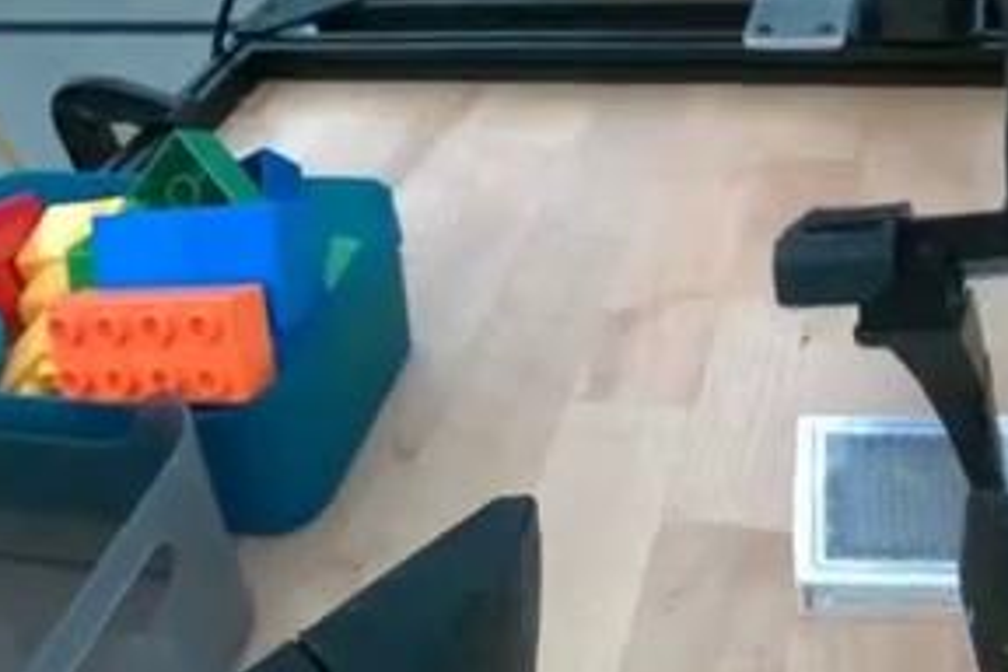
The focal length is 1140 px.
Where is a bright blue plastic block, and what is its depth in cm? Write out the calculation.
Pixel: (246, 239)
Edges: (96, 267), (323, 267)
Size in the image = 323 - 96 = 227 px
Real size ~ 6.7 cm
Distance from the camera = focal length * real size / size in the image = 1140 * 6.7 / 227 = 33.6 cm
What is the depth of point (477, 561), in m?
0.09
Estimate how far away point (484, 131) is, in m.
0.57
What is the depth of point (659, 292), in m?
0.46
